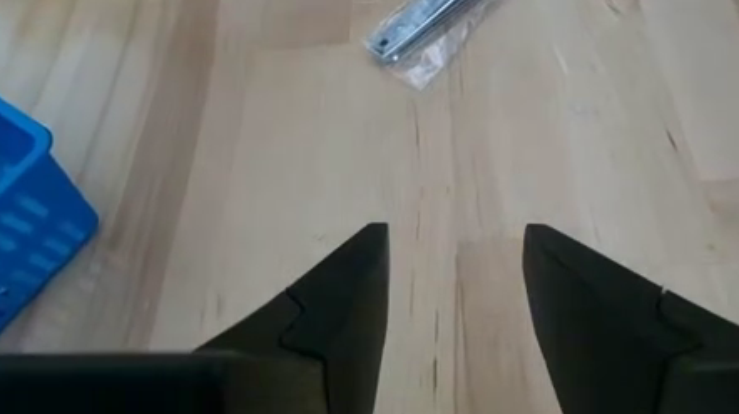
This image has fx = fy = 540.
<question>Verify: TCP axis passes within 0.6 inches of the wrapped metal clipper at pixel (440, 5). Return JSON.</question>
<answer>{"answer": false}</answer>
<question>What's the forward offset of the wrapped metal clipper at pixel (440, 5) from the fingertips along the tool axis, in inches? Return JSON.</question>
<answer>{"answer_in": 6.5}</answer>
